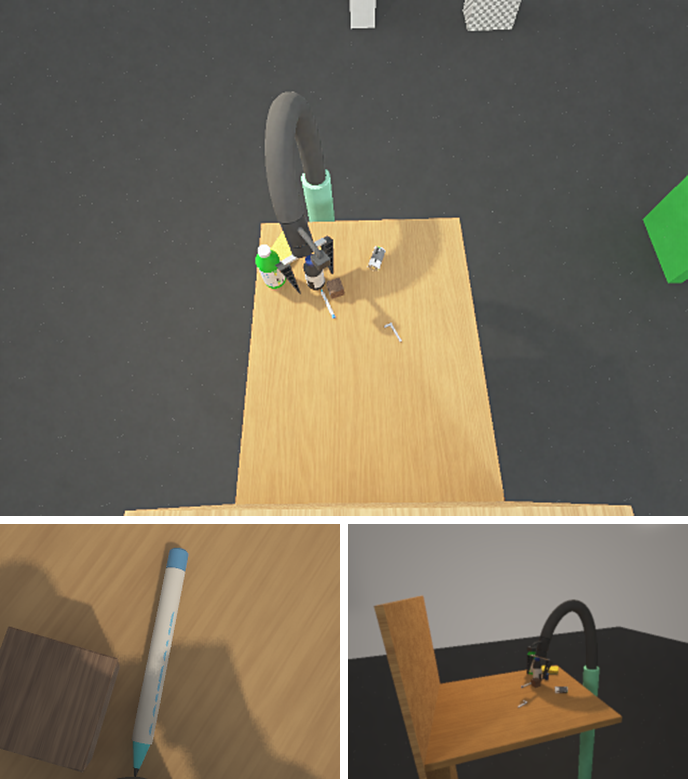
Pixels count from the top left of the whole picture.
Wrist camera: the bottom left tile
(1) How far back from the lens is the block at (45, 699) in mm?
Solution: 146
(2) dist the block at (45, 699) to the pen at (158, 656) in mm?
Solution: 52
(3) At what distance from the camera does the spot at (282, 524) appear in mm?
Solution: 202
